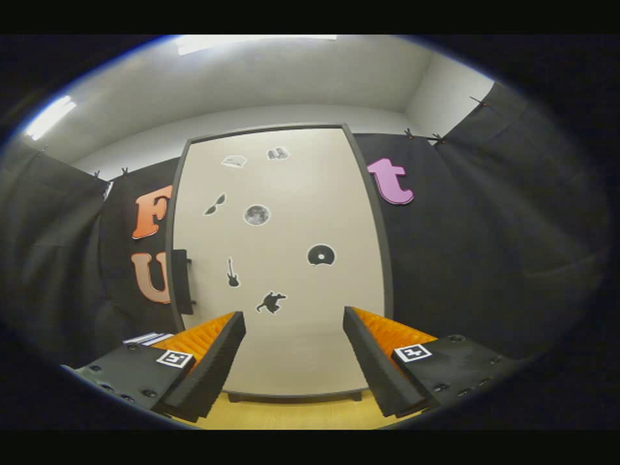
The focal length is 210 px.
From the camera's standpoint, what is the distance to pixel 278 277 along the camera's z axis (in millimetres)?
318

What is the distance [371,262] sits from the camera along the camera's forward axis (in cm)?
32.8

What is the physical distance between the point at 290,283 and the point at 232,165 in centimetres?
27.3

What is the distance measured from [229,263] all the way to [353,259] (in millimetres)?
199

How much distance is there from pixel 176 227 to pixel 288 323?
10.78 inches

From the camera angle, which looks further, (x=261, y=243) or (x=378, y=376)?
(x=261, y=243)

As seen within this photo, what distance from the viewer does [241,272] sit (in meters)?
0.32

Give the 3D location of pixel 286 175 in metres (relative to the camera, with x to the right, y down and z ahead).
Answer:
(-0.041, -0.118, 0.366)

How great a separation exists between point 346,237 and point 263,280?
153 mm

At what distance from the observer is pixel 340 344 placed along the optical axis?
11.65 inches

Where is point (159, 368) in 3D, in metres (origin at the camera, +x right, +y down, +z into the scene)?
(-0.058, 0.062, 0.050)

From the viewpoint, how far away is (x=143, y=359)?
0.170 ft

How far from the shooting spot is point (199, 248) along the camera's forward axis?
322 millimetres

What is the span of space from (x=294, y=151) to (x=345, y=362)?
1.474 feet

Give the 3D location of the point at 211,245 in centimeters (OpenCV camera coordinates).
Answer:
(-16.3, 2.4, 32.5)

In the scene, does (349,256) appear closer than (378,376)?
No

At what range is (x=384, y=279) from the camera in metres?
0.32

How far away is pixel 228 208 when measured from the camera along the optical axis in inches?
13.55

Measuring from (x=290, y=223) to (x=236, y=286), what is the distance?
14.5 cm

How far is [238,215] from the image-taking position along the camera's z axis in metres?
0.34

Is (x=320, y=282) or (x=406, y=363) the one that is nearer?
(x=406, y=363)
